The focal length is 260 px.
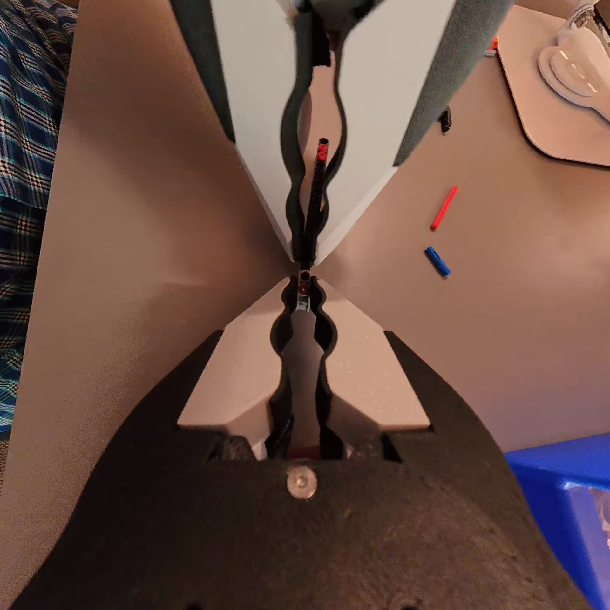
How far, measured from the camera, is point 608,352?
18.7 cm

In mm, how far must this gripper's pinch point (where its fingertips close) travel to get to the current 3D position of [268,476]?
113

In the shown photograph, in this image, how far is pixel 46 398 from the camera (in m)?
0.117

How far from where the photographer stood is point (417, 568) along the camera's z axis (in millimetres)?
40

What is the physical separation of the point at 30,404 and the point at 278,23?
17.5cm

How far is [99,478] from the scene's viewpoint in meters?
0.053

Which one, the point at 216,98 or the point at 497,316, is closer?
the point at 216,98

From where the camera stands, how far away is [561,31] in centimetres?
28.6

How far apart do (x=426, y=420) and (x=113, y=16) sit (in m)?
0.317

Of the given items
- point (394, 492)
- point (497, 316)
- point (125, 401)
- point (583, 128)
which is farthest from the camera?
point (583, 128)

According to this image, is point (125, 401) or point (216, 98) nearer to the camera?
point (216, 98)

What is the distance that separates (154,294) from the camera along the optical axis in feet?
0.457

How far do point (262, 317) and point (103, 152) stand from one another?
0.155m

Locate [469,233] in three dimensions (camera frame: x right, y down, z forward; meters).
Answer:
(0.125, -0.054, 0.194)

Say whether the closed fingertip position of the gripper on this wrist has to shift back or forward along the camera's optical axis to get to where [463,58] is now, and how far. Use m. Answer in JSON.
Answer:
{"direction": "back", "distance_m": 0.085}

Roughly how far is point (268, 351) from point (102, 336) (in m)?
0.100

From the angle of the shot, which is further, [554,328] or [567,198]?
[567,198]

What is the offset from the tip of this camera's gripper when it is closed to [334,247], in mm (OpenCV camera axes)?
(14, -14, -25)

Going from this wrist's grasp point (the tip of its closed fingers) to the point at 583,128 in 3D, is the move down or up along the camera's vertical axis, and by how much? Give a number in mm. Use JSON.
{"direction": "up", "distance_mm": 162}

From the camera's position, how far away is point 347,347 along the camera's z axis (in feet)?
0.286

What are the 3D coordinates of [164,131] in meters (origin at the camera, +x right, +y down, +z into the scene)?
(-0.092, -0.115, 0.169)

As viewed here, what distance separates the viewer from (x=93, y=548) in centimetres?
4.1

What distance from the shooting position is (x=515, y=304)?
0.184 meters

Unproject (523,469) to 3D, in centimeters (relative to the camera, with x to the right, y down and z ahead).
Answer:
(10.0, 7.5, 11.7)

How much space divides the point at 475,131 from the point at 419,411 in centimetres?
27.3

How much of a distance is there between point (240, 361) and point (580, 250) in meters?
0.287

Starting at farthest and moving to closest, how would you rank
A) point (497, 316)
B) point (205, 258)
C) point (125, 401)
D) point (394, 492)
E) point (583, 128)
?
point (583, 128) > point (497, 316) > point (205, 258) > point (125, 401) > point (394, 492)
